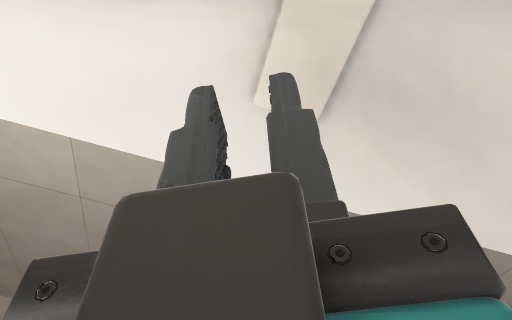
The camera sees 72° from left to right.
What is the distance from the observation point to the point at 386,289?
0.202 ft

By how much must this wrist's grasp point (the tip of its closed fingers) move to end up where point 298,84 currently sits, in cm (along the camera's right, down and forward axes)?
(3.2, -2.5, 7.0)

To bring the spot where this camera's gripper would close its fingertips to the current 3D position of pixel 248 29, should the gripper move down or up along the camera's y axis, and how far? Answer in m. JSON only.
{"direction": "up", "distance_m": 0.055}

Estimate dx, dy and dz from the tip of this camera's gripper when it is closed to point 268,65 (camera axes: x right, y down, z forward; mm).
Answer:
(12, -35, 64)

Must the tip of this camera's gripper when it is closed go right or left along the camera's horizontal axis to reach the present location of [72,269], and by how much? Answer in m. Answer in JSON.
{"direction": "left", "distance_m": 0.036}

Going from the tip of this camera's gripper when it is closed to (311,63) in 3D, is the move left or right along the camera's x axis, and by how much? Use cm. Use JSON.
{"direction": "right", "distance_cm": 3.8}

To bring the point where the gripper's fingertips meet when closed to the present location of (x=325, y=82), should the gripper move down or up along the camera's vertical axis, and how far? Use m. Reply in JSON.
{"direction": "up", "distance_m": 0.025}

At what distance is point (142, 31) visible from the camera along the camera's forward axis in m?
0.221

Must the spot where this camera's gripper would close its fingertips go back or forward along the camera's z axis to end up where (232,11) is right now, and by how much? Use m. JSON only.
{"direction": "forward", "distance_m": 0.049}

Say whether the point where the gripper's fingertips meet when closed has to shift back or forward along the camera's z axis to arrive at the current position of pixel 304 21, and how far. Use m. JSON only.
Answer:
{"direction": "forward", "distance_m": 0.042}

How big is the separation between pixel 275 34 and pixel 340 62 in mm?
43

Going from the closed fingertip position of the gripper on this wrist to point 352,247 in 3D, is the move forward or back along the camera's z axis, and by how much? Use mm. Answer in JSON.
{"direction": "back", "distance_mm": 88}

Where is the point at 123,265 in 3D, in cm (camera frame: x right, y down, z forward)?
(-1.8, 1.4, 4.8)

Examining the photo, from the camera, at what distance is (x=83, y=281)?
0.074 meters

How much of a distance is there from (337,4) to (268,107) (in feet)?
0.258

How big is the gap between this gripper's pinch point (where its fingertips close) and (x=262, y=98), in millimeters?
83

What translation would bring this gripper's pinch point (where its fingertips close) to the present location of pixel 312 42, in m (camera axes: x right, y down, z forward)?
(0.037, -0.045, 0.050)

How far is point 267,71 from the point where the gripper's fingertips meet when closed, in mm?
75

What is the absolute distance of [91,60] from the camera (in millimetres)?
240

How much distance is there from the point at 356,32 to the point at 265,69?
5.8 centimetres
